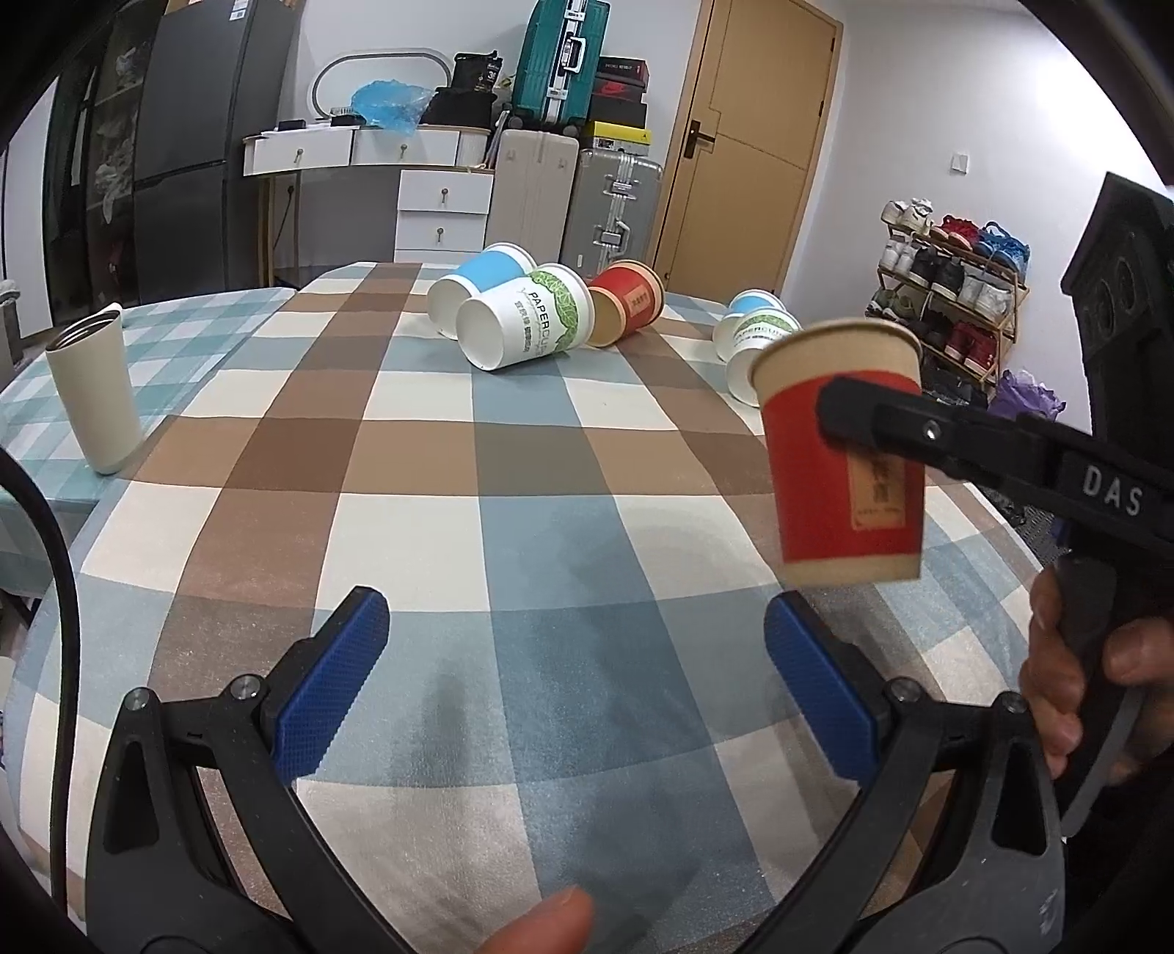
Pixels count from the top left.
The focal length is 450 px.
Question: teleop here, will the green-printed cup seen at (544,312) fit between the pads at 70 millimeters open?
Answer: yes

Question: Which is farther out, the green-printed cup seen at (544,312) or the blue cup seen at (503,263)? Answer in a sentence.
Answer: The blue cup lies farther out.

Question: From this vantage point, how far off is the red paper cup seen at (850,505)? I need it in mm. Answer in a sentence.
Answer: It's 122 millimeters away.

